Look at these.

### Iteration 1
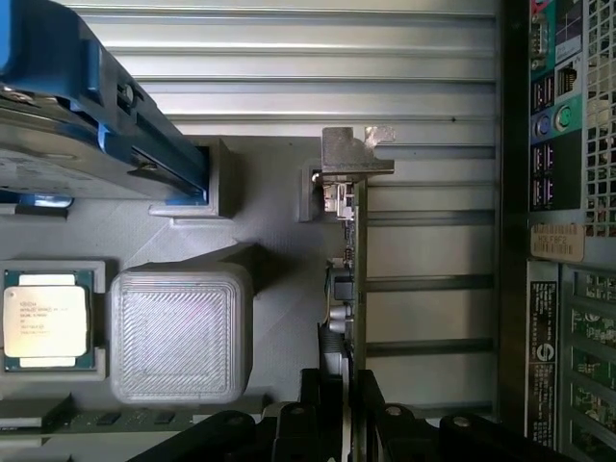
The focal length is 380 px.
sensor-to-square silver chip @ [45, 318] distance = 198 mm

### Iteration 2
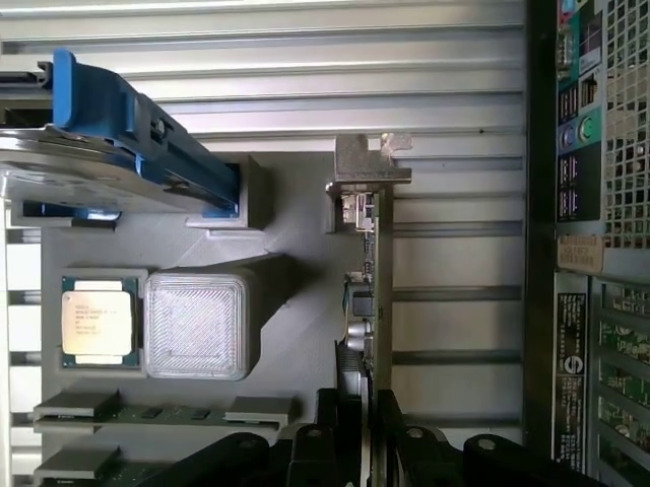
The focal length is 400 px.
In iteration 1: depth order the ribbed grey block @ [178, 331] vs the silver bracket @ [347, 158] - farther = the silver bracket

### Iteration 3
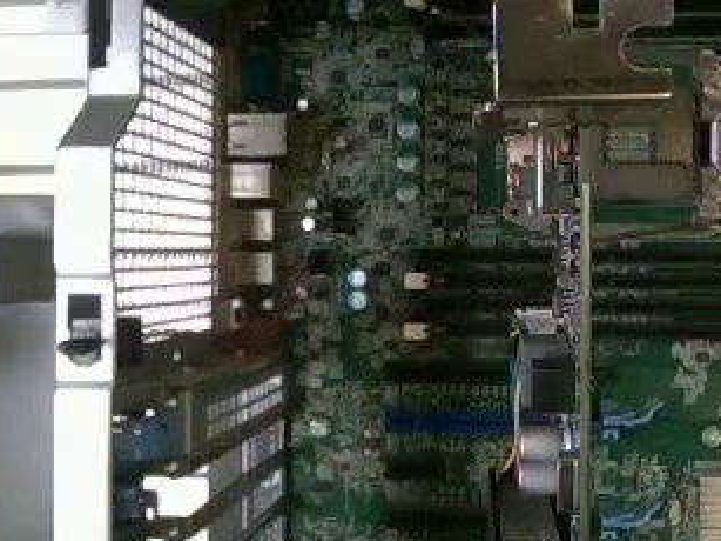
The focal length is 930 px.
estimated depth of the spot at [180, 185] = 326 mm
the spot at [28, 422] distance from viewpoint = 447 mm
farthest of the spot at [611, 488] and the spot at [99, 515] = the spot at [611, 488]
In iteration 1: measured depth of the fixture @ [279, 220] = 219 mm
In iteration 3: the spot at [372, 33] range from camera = 394 mm
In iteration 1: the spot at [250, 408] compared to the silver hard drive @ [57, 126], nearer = the silver hard drive @ [57, 126]
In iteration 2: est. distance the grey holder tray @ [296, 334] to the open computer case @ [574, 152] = 183 mm
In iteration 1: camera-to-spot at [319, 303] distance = 221 mm
